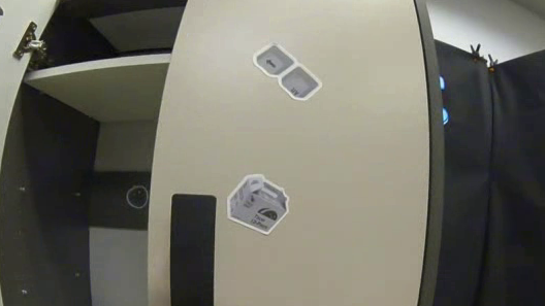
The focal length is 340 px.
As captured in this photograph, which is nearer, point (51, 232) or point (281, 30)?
point (281, 30)

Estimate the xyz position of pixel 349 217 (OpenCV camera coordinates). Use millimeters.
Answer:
(66, 62, 269)

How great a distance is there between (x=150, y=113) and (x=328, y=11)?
0.365 meters

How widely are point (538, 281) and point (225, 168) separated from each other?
3.283 feet

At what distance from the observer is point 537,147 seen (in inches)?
32.35

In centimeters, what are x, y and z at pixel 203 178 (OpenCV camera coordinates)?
(-5.6, 2.2, 26.2)

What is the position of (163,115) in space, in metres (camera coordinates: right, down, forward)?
(-0.092, -0.040, 0.271)

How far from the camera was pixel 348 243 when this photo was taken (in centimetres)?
26.4

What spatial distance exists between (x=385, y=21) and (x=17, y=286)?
581 millimetres

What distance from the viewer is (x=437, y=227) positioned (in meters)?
0.283

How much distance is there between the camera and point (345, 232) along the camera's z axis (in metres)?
0.266

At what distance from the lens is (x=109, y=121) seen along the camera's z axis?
0.579 m

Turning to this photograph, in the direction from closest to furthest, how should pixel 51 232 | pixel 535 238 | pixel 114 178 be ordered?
pixel 51 232
pixel 114 178
pixel 535 238

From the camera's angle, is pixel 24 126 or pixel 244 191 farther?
pixel 24 126

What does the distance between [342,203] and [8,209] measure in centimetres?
40.2

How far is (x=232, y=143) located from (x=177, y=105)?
2.49 inches

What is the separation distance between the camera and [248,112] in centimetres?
28.0

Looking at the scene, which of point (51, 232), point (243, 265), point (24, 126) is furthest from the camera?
point (51, 232)

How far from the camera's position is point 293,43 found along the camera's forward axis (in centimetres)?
30.1

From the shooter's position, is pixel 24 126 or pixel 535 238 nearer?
pixel 24 126

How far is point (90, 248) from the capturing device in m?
0.528

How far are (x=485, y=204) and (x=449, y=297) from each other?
384 millimetres

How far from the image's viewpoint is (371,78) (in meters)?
0.303
